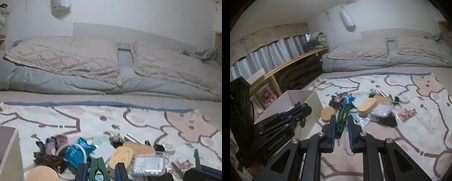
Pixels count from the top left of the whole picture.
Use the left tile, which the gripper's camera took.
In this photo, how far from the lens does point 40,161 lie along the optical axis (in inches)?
11.45

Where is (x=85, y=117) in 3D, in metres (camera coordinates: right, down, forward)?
(-0.085, 0.090, 0.543)

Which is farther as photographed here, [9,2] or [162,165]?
[9,2]

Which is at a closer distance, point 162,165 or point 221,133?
point 162,165

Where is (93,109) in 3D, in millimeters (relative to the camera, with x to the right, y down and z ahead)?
(-64, 68, 579)

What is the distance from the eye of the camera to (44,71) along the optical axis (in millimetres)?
811

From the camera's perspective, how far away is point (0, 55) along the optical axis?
744 mm

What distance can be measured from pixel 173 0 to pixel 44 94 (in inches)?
52.15

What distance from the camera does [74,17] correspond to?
1157 millimetres

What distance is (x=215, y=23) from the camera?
1368 mm

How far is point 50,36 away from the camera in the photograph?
111.9 cm

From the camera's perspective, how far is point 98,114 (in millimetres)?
563

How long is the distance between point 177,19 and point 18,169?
5.080 feet

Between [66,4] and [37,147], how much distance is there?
3.385 ft

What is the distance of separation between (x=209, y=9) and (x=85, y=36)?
1305mm

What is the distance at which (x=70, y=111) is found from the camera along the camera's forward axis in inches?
21.89

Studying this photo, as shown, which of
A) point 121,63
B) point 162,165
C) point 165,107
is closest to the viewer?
point 162,165

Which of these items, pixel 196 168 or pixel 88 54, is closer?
pixel 196 168

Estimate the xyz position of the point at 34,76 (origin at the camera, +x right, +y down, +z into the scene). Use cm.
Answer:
(-39.1, -8.7, 78.1)

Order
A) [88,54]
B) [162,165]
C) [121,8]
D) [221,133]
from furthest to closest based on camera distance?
[121,8] > [88,54] > [221,133] > [162,165]

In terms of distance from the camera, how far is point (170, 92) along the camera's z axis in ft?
3.201

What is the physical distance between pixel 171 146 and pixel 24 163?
40.0 cm

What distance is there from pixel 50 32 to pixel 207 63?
137.7cm
